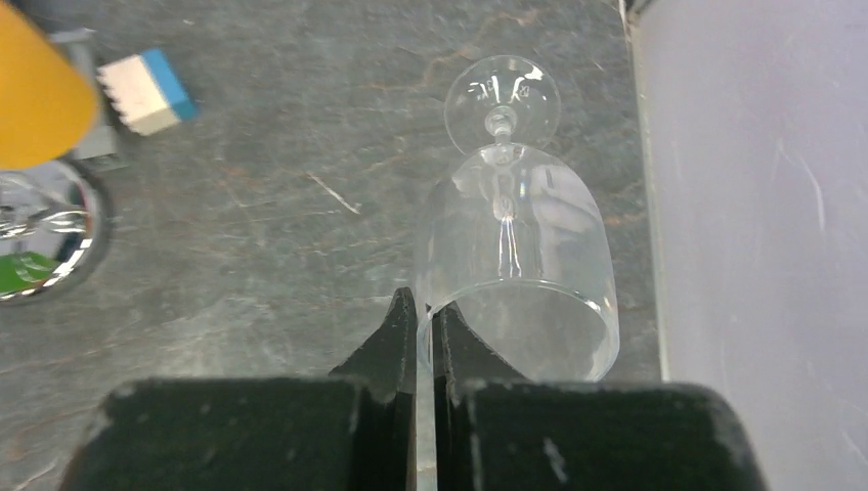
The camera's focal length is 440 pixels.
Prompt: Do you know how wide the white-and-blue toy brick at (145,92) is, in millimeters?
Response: About 63 mm, judging by the image.

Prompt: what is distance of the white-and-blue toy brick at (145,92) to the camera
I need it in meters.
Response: 0.428 m, roughly.

